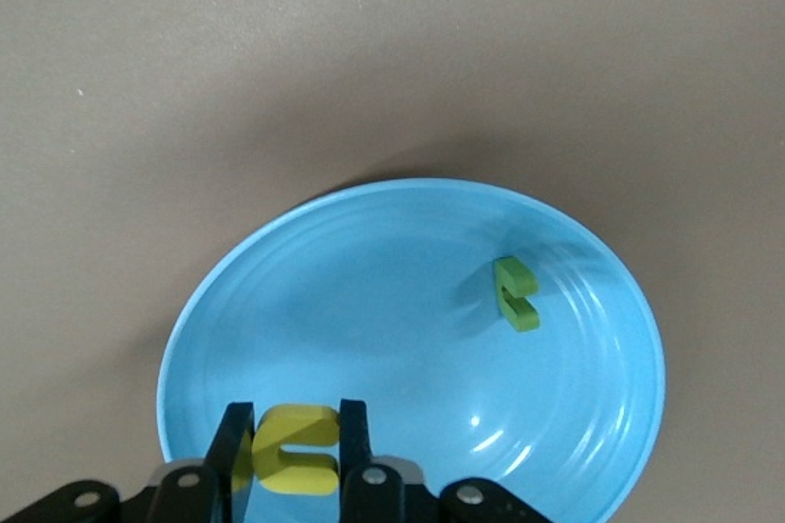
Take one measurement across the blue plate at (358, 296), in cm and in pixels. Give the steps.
Actual size: about 18.0 cm
Edge pixels: (192, 296), (664, 386)
Apparent size = sqrt((664 - 192)^2 + (386 - 296)^2) = 481 px
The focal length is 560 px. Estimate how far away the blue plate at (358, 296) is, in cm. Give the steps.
Depth = focal length * actual size / apparent size = 560 * 18.0 / 481 = 21.0 cm
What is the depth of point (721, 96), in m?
0.205
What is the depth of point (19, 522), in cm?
10.2
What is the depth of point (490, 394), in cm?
23.5
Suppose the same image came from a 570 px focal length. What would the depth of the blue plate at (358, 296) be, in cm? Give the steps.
Depth = focal length * actual size / apparent size = 570 * 18.0 / 481 = 21.3 cm
